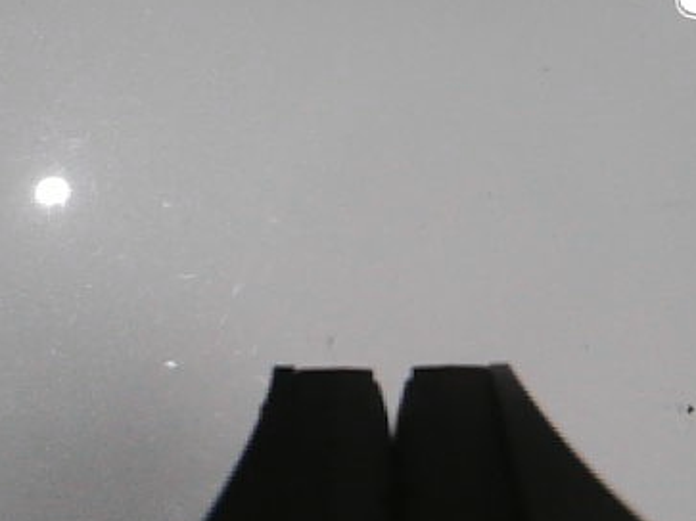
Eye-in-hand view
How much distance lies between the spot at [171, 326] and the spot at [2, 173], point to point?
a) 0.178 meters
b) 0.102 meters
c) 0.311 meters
b) 0.102 meters
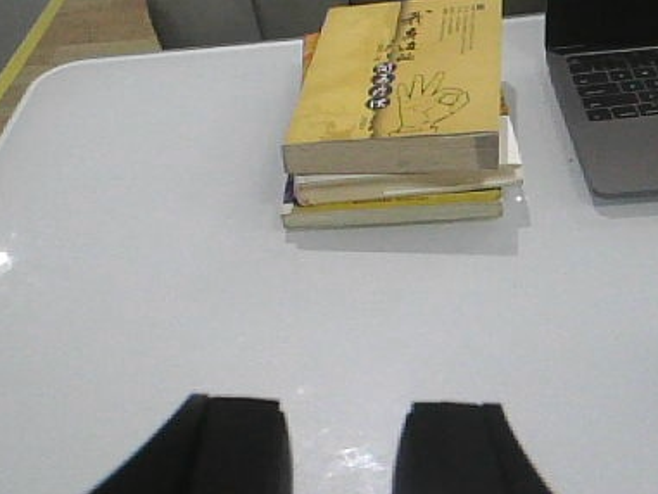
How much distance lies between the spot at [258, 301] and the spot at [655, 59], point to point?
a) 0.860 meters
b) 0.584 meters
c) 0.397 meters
c) 0.397 meters
